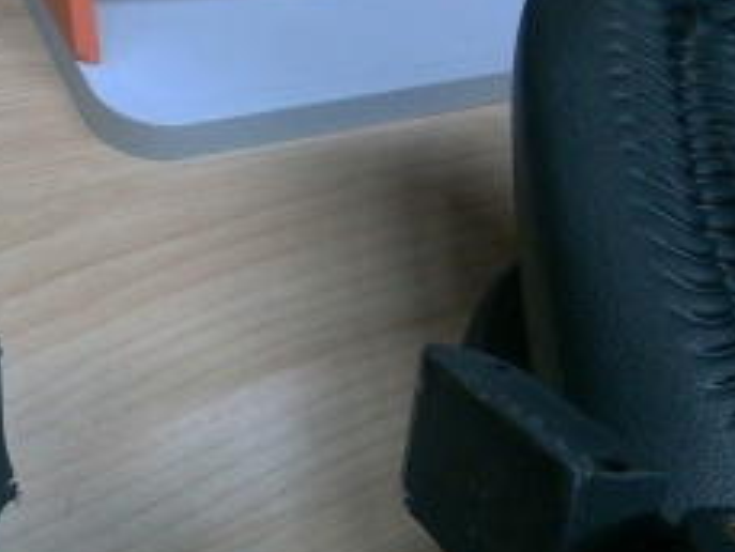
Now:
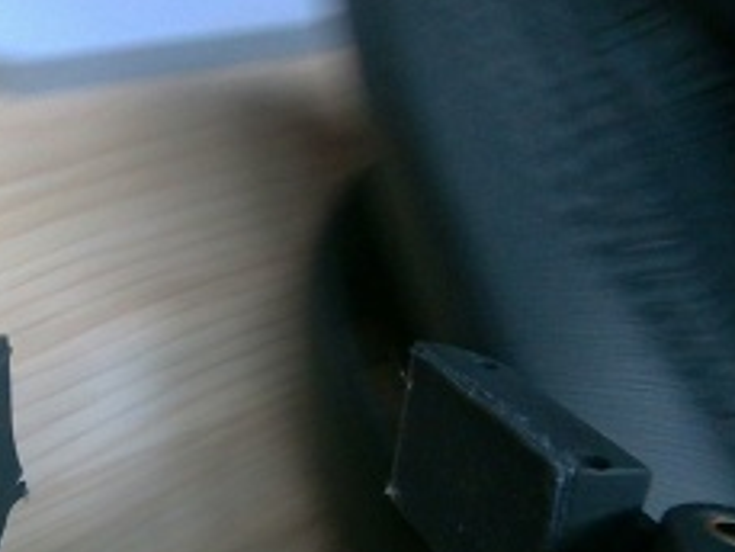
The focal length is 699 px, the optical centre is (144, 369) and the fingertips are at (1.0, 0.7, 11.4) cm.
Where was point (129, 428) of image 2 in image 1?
[280, 486]
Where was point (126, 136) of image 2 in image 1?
[278, 194]
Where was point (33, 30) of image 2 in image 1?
[186, 97]
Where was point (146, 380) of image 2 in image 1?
[295, 438]
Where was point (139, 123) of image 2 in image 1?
[292, 181]
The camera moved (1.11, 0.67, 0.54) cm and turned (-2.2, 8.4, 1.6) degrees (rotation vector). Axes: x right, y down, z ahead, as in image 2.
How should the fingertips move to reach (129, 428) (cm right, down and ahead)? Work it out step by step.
Match in image 1: (280, 486)
Lens distortion: small
Without the rotation = (280, 486) rotated by (2.2, -8.4, -1.6) degrees = (178, 454)
Parallax in x = 178 - 129 = 49 px
Pixels from centre = 178 - 144 = 34 px
Depth = (focal length * move right - pixels from centre * move ahead) / parallax = (699 * 1.11 - 34 * 0.54) / 49 = (775.89 - 18.36) / 49 = 757.53 / 49 = 15.5 cm
Right of the camera = (x - centre x) * depth / focal length = (129 - 144) * 15.5 / 699 = -0.3 cm
Down from the camera = (y - centre y) * depth / focal length = (428 - 369) * 15.5 / 699 = 1.3 cm
Offset = (right, down, depth) - fingertips = (-0.3, 1.3, 15.5) - (1.0, 0.7, 11.4) = (-1.3, 0.6, 4.1) cm
Is that point where the fingertips would close? no
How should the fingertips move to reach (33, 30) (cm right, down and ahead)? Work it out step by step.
Match in image 1: (186, 97)
Lens distortion: small
Without the rotation = (186, 97) rotated by (2.2, -8.4, -1.6) degrees = (75, 65)
Parallax in x = 75 - 33 = 42 px
Pixels from centre = 75 - 144 = -69 px
Depth = (focal length * move right - pixels from centre * move ahead) / parallax = (699 * 1.11 - (-69) * 0.54) / 42 = (775.89 - (-37.26)) / 42 = 813.15 / 42 = 19.4 cm
Right of the camera = (x - centre x) * depth / focal length = (33 - 144) * 19.4 / 699 = -3.1 cm
Down from the camera = (y - centre y) * depth / focal length = (30 - 369) * 19.4 / 699 = -9.4 cm
Offset = (right, down, depth) - fingertips = (-3.1, -9.4, 19.4) - (1.0, 0.7, 11.4) = (-4.1, -10.1, 8.0) cm
Is that point where the fingertips would close? no
